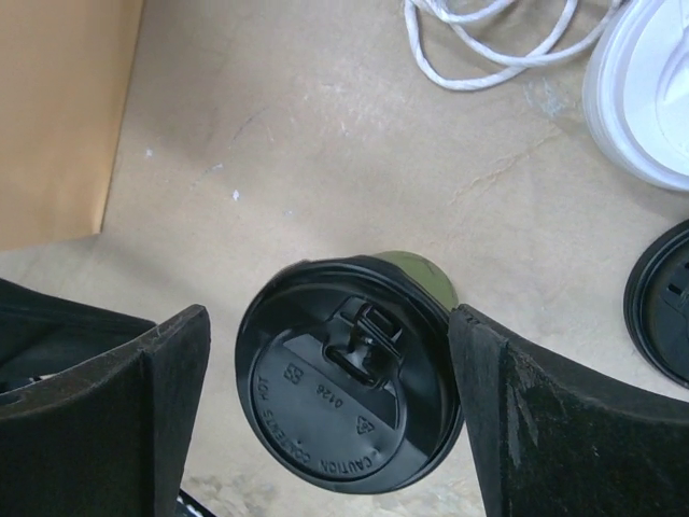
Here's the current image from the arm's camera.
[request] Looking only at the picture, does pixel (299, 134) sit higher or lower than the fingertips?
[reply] Higher
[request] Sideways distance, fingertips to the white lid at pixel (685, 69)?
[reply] Right by 13.0 cm
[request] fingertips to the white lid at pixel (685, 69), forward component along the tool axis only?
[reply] 8.0 cm
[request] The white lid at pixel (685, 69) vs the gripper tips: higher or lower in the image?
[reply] Higher
